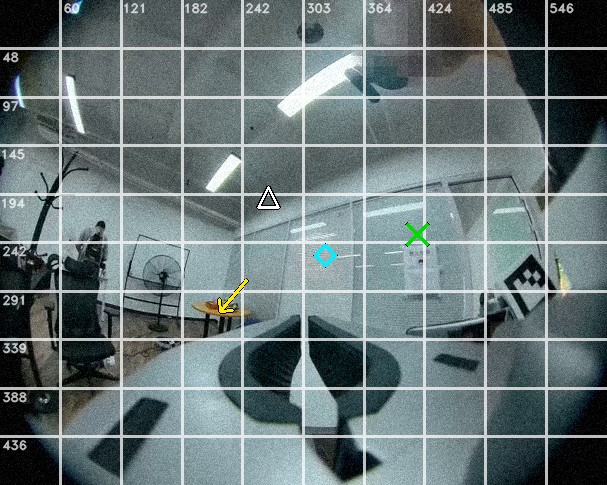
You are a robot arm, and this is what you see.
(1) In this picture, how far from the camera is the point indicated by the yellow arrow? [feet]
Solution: 6.4 feet
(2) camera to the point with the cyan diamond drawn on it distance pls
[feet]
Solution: 6.1 feet
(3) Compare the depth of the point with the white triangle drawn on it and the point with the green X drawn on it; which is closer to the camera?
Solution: the point with the green X drawn on it
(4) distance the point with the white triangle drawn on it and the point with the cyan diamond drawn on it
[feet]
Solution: 7.8 feet
